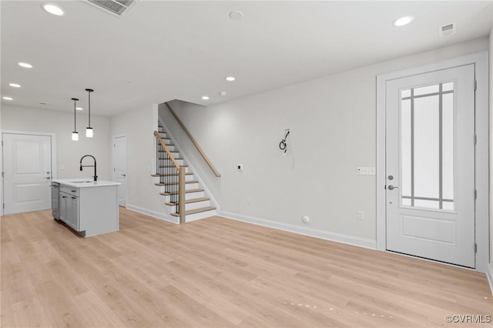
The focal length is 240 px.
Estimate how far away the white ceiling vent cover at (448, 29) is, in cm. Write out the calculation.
Edges: (439, 29), (455, 29)
True size ≈ 17.2 cm
Size in the image = 455 − 439 = 16 px
Distance = focal length × true size / size in the image = 240 × 17.2 / 16 = 258.0 cm
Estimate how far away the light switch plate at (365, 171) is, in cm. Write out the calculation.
Edges: (357, 171), (375, 171)
True size ≈ 27.6 cm
Size in the image = 375 − 357 = 18 px
Distance = focal length × true size / size in the image = 240 × 27.6 / 18 = 368.0 cm
